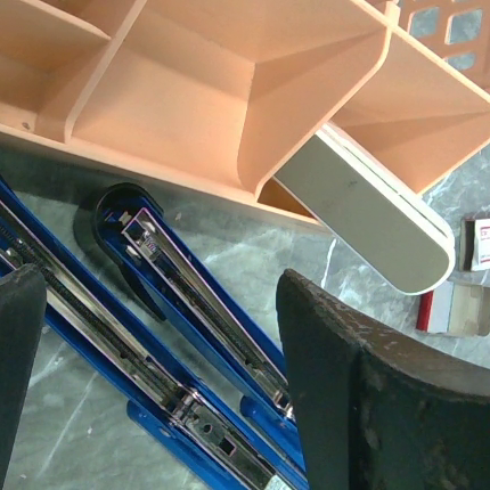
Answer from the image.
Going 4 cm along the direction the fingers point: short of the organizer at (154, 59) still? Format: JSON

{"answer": true}

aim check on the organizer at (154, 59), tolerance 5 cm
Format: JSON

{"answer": true}

